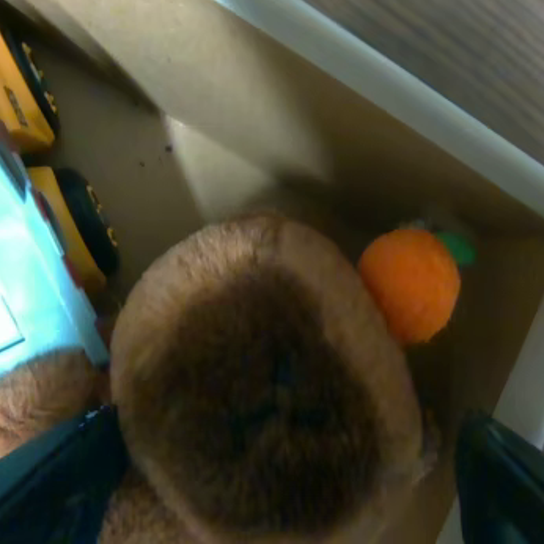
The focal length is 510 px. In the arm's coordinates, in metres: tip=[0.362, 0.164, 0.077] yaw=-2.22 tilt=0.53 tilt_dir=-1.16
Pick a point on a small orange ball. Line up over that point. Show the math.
Small orange ball: at (409, 274)
Going straight down, the gripper lands at: (280, 446)
Gap right in the picture: about 0.026 m
Gap up in the picture: about 0.031 m
Picture right, in the arm's axes = (cos(yaw), sin(yaw)) = (cos(-2.22), sin(-2.22)) = (-0.605, -0.797)
Picture up, in the arm's axes = (-sin(yaw), cos(yaw)) = (0.797, -0.605)
Move = gap right * picture right + gap up * picture up = 0.026 * (-0.605, -0.797) + 0.031 * (0.797, -0.605) = (0.009, -0.039) m
Target = tip + move = (0.362, 0.164) + (0.009, -0.039) = (0.371, 0.125) m
Length of the move = sqrt(0.009^2 + (-0.039)^2) = 0.040 m
Lined up before the move (within 0.02 m)? 0.040 >= 0.02, so no
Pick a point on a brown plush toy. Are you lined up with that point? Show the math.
Brown plush toy: at (263, 395)
Going straight down, the gripper lands at: (280, 446)
Gap right in the picture: about -0.006 m
Gap up in the picture: about 0.012 m
Picture right, in the arm's axes = (cos(yaw), sin(yaw)) = (cos(-2.22), sin(-2.22)) = (-0.605, -0.797)
Picture up, in the arm's axes = (-sin(yaw), cos(yaw)) = (0.797, -0.605)
Move = gap right * picture right + gap up * picture up = -0.006 * (-0.605, -0.797) + 0.012 * (0.797, -0.605) = (0.013, -0.002) m
Target = tip + move = (0.362, 0.164) + (0.013, -0.002) = (0.375, 0.162) m
Length of the move = sqrt(0.013^2 + (-0.002)^2) = 0.013 m
Lined up (within 0.02 m)? 0.013 < 0.02, so yes
